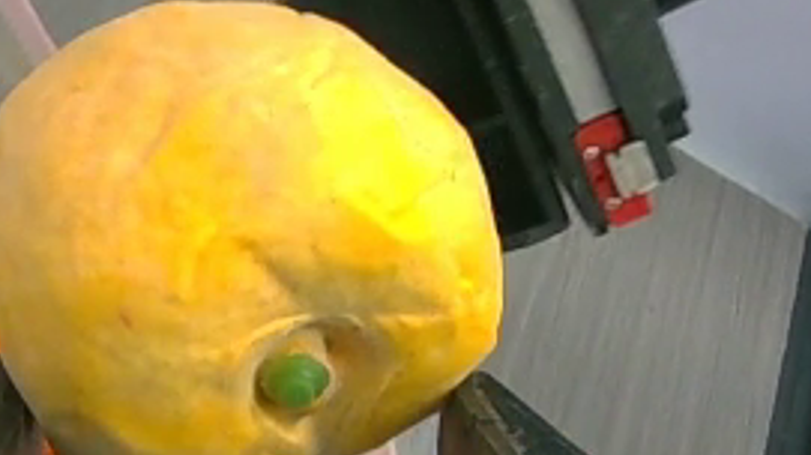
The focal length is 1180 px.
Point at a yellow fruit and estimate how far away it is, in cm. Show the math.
Position in the image: (234, 226)
Edge pixels: (2, 344), (465, 133)
Span in the image = sqrt((465 - 2)^2 + (344 - 133)^2) = 509 px
True span: about 5.5 cm
Distance from the camera = focal length * true span / span in the image = 1180 * 5.5 / 509 = 12.8 cm
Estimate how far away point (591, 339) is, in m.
0.63
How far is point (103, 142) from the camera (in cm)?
11.9
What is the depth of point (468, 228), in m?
0.13
